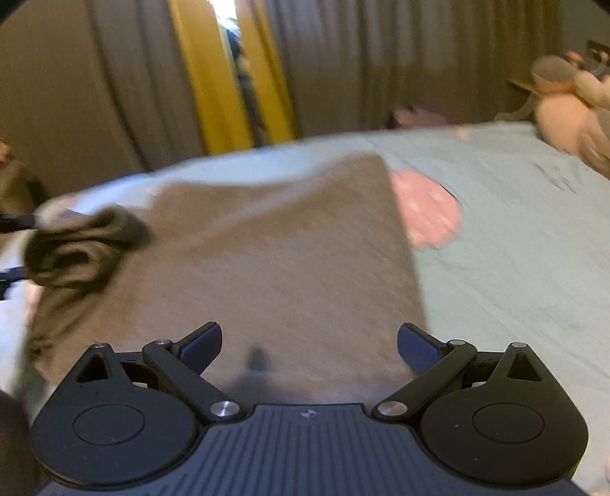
farther one between the surface at (519, 298) and the surface at (214, 273): the surface at (214, 273)
farther one between the surface at (361, 170) and the surface at (162, 217): the surface at (162, 217)
farther one between the surface at (366, 183) and the surface at (308, 52): the surface at (308, 52)
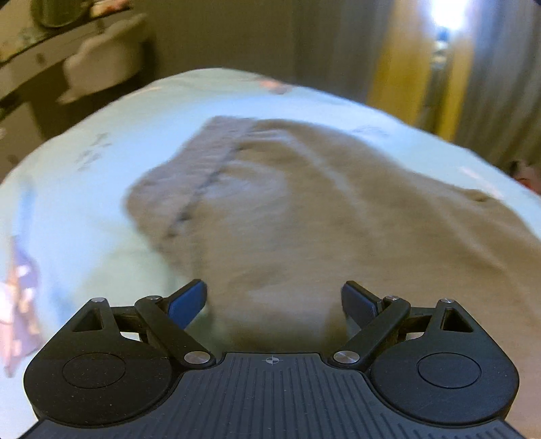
farther one between the surface at (351, 83) and the surface at (314, 200): the surface at (351, 83)
farther one between the surface at (137, 153) and the surface at (304, 173): the surface at (137, 153)
farther one between the surface at (306, 7) and the surface at (195, 46): the surface at (195, 46)
